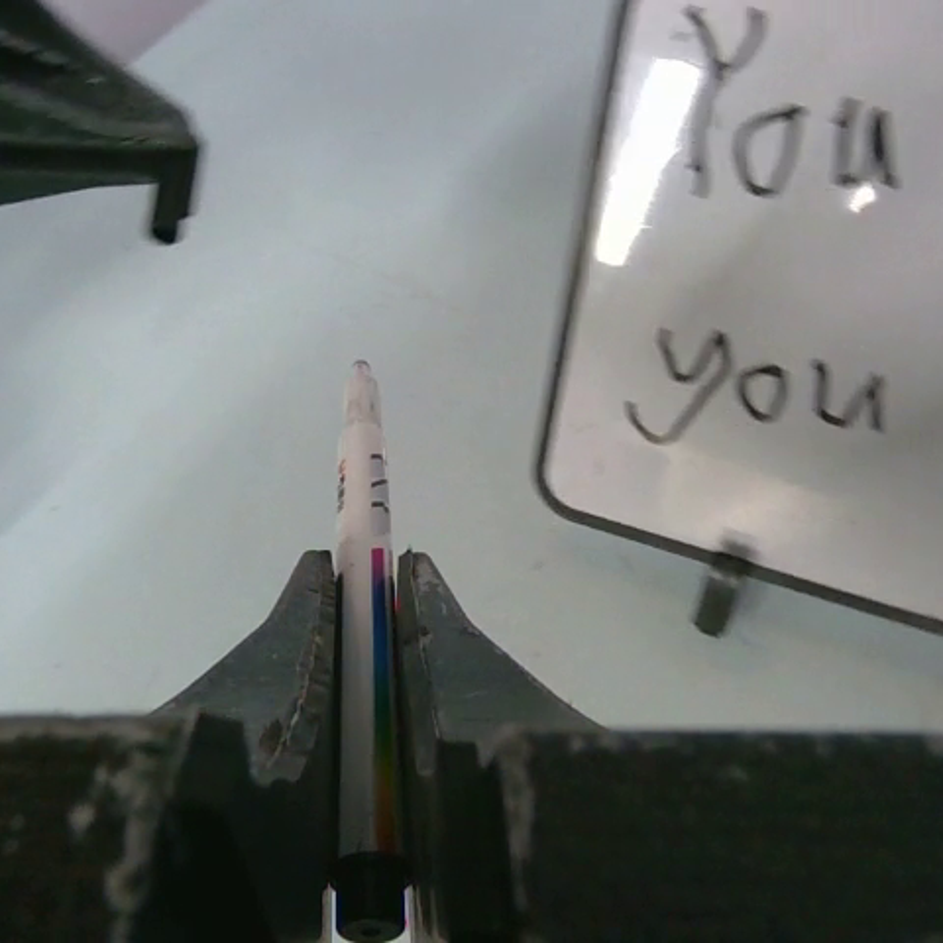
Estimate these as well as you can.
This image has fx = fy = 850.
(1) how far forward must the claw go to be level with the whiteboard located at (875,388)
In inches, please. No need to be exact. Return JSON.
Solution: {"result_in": 5}
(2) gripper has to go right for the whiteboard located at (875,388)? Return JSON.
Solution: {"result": true}
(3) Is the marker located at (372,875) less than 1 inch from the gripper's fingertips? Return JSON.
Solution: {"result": false}
